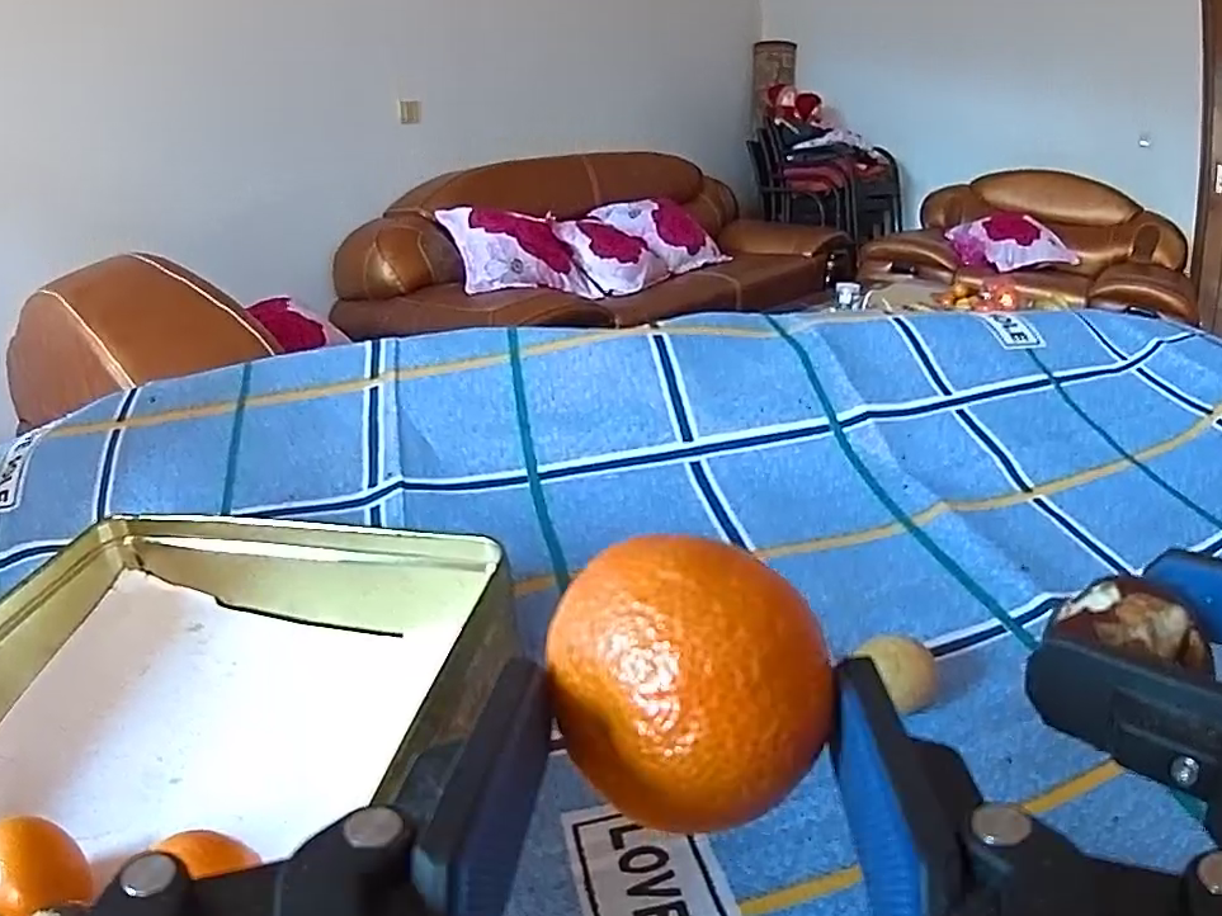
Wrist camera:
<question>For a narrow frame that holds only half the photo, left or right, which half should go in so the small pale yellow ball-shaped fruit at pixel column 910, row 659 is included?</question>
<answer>right</answer>
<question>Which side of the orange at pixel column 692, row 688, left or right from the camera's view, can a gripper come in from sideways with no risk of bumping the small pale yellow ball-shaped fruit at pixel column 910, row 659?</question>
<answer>left</answer>
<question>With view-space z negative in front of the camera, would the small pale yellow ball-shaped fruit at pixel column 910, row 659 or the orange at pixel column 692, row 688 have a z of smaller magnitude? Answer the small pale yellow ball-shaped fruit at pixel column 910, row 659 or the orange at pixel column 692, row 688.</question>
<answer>the orange</answer>
